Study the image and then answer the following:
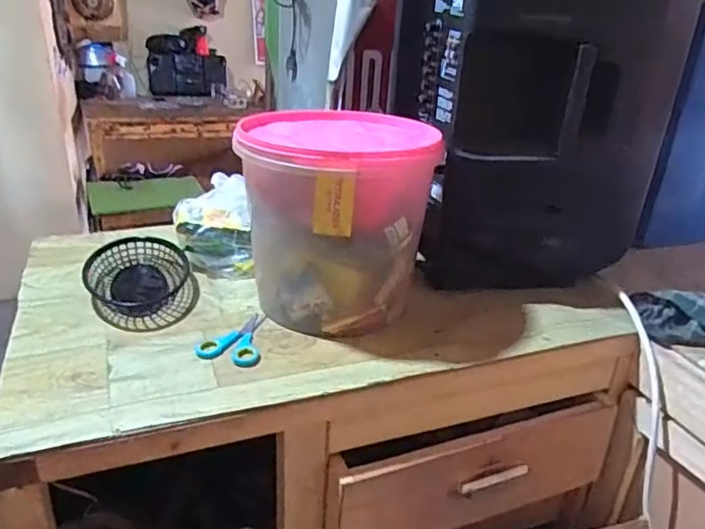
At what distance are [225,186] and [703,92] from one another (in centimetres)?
82.6

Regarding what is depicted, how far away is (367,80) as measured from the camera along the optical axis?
130.4 cm

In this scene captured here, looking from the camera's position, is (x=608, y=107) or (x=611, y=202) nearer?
(x=608, y=107)

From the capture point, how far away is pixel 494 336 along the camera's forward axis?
77.1cm

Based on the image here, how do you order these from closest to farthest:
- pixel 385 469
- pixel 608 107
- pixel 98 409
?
1. pixel 98 409
2. pixel 385 469
3. pixel 608 107

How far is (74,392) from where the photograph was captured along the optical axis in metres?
0.63

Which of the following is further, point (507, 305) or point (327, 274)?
point (507, 305)

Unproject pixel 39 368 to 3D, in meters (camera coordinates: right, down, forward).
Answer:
(-0.353, 0.117, 0.665)

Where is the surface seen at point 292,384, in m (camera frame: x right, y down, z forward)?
(-0.068, 0.136, 0.666)

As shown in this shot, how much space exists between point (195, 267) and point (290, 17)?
0.85 m

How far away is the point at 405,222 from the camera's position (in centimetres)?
71.0

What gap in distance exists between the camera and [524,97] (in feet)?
2.48

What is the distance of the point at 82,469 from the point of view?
0.59 metres

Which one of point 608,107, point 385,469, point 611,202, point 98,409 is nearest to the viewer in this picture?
point 98,409

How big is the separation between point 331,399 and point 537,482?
352mm

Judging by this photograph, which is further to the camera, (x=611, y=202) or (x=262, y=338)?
(x=611, y=202)

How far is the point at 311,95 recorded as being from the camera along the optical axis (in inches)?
57.66

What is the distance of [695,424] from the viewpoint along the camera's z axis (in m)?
0.74

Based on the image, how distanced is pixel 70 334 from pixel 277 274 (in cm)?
26.5

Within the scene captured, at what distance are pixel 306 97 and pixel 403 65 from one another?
62.1cm

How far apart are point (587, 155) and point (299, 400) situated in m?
0.49

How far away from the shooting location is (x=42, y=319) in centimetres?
75.4

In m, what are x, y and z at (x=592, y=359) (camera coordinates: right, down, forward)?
(0.328, 0.130, 0.805)
